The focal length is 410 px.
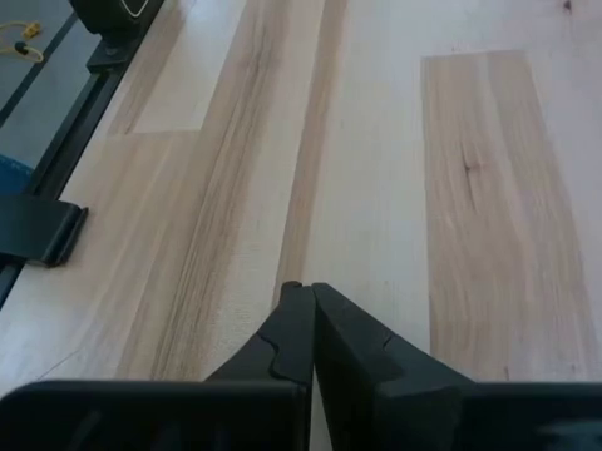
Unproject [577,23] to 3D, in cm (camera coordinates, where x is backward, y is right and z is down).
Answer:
(-16.4, 10.6, -7.8)

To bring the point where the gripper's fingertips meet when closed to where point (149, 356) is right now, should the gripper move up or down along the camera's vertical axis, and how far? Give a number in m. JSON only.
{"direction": "down", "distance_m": 0.019}

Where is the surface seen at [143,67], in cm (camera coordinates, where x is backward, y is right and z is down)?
(-19.9, -7.9, -8.0)

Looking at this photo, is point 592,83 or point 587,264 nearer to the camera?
point 587,264

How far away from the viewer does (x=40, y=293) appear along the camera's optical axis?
0.132 metres

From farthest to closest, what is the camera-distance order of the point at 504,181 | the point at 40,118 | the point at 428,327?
the point at 40,118 > the point at 504,181 > the point at 428,327

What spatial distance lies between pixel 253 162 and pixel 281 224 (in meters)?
0.031

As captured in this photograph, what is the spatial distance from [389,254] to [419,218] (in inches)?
0.62

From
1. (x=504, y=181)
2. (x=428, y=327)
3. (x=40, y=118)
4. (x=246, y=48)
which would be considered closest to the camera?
(x=428, y=327)

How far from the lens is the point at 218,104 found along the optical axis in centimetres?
17.3

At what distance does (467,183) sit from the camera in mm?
131

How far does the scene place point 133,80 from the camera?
194 millimetres

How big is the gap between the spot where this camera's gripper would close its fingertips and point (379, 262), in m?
0.024

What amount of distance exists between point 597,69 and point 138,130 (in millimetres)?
176

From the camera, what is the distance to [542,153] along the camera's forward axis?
0.437 ft

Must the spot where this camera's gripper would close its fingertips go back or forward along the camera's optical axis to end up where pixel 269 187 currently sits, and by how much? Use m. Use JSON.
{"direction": "forward", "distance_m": 0.033}

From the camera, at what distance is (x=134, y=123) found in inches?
6.91

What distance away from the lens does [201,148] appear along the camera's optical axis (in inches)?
6.28

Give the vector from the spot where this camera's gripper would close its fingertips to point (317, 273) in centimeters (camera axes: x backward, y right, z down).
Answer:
(-1.2, 0.2, -0.5)

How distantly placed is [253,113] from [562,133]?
109mm

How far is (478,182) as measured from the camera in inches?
5.16

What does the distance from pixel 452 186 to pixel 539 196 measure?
24 mm

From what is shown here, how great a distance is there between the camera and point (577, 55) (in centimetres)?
15.5

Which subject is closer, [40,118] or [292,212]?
[292,212]

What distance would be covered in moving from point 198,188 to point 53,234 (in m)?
0.055

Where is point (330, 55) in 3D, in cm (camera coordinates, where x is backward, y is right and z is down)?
(-17.9, 1.2, -7.4)

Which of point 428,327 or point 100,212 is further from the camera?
point 100,212
